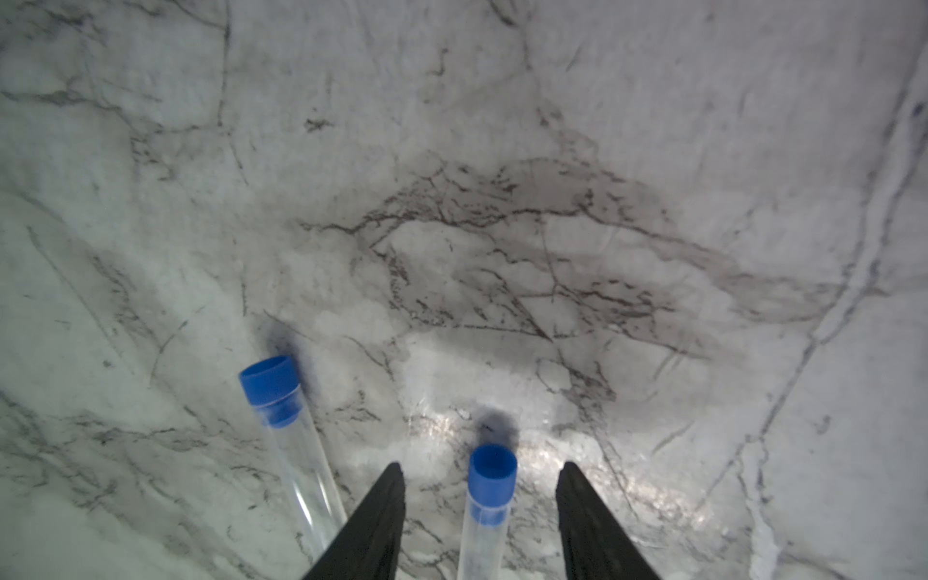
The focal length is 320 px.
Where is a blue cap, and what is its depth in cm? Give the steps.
Position in the image: (268, 379)
Endpoints: (262, 360), (288, 424)
Apparent size = √((288 - 262)² + (424 - 360)²) = 69 px
Physical size ≈ 2.2 cm
Depth = focal length × physical size / apparent size = 320 × 2.2 / 69 = 10.2 cm
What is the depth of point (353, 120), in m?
0.09
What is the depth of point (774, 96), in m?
0.07
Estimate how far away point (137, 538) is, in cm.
16.1
